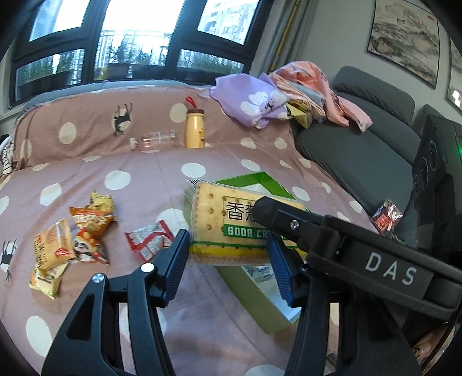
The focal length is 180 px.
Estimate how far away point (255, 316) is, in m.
0.204
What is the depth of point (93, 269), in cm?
19.6
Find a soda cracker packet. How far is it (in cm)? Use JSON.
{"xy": [231, 226], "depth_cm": 11.5}
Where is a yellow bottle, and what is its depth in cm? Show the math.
Position in the image: (195, 127)
Opposite edges: (185, 122), (204, 122)
Size in pixels = 204 - 185 = 19 px
True size ≈ 6.5 cm
Depth = focal length · true size / size in pixels = 180 · 6.5 / 19 = 61.6 cm
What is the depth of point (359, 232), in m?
0.047
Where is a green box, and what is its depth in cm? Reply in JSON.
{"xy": [260, 289], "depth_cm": 18.3}
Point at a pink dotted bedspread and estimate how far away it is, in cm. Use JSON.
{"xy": [144, 179], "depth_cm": 39.3}
